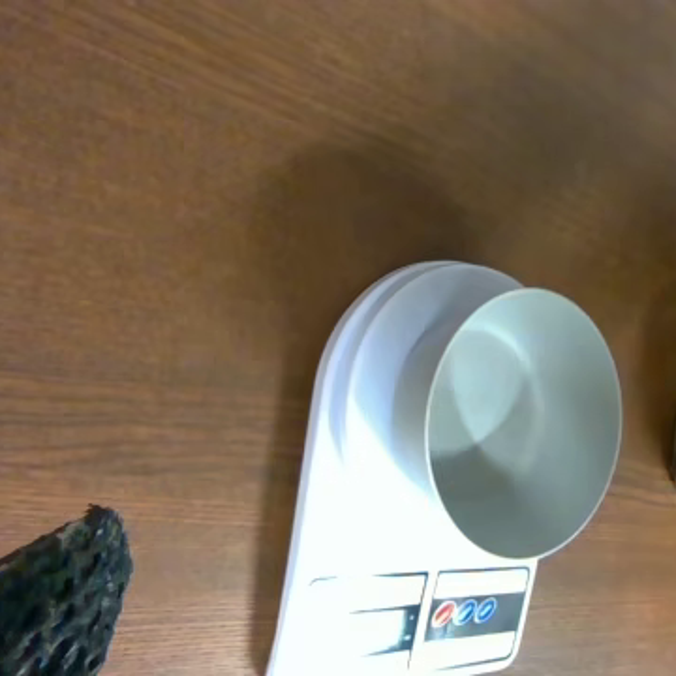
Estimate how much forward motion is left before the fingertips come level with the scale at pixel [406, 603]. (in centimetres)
Estimated 14.9 cm.
